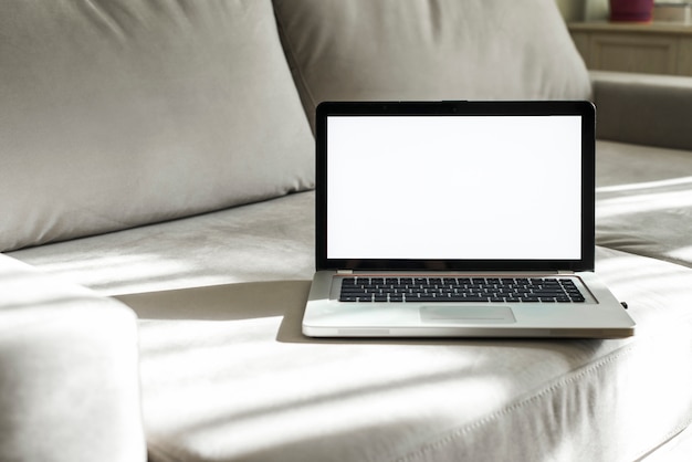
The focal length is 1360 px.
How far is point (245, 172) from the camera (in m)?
2.005
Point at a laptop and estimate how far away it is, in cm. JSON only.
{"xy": [458, 221], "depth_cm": 170.6}
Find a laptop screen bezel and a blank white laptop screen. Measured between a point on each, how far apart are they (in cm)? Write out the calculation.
Laptop screen bezel: at (459, 109), depth ≈ 172.2 cm
Blank white laptop screen: at (454, 188), depth ≈ 171.9 cm
Offset across the image ≈ 9.9 cm
Depth offset = 172.2 − 171.9 = 0.3 cm
Total distance = √(offset across the image² + depth offset²) = √(9.9² + 0.3²) = 9.9 cm
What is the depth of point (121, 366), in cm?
126.7
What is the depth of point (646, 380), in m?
1.567
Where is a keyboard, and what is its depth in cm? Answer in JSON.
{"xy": [459, 290], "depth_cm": 161.6}
